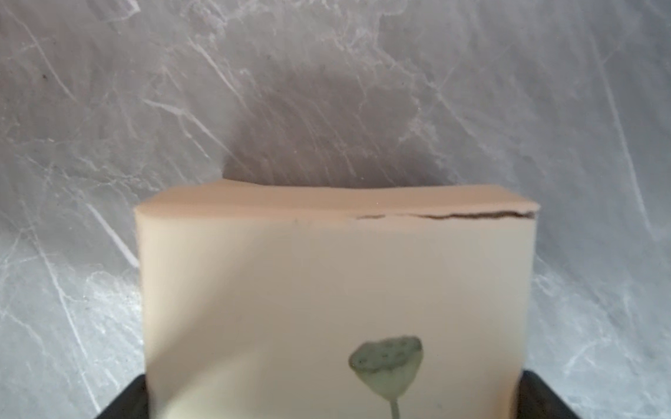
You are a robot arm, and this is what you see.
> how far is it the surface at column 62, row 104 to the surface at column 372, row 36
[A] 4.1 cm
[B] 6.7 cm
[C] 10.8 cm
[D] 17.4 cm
[C] 10.8 cm
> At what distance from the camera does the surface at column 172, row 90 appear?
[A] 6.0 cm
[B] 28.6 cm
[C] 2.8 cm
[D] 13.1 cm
[D] 13.1 cm
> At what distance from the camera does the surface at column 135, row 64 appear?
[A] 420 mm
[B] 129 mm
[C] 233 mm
[B] 129 mm
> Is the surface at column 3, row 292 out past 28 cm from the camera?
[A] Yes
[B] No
[B] No
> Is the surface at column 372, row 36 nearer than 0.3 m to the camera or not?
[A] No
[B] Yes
[B] Yes
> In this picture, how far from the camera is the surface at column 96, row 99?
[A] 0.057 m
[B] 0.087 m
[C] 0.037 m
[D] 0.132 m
[D] 0.132 m
